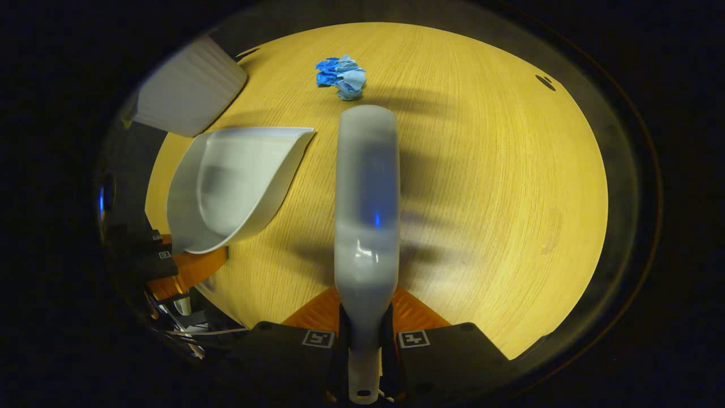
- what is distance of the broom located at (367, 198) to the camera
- 3.7 inches
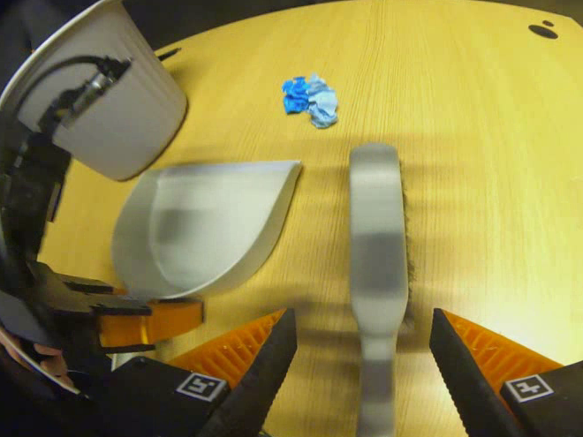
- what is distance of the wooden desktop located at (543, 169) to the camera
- 6.9 inches
